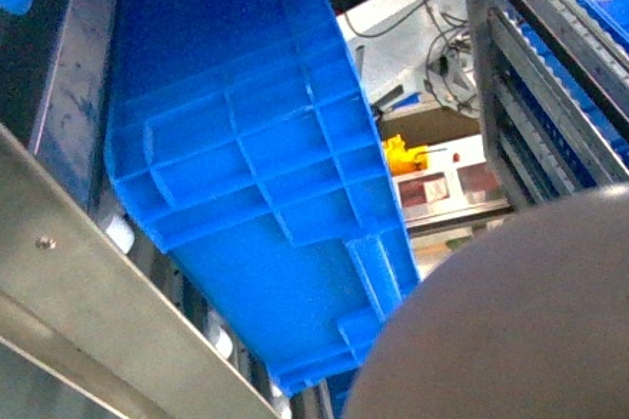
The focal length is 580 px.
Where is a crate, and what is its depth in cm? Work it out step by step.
Location: (246, 158)
Edges: (124, 203), (370, 113)
Span in pixels = sqrt((370 - 124)^2 + (203 - 113)^2) = 262 px
Actual span: about 15.5 cm
Distance from the camera = focal length * actual span / span in pixels = 580 * 15.5 / 262 = 34.3 cm
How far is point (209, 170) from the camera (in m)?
0.346
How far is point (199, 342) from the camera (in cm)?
35.9
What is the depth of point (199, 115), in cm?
34.9
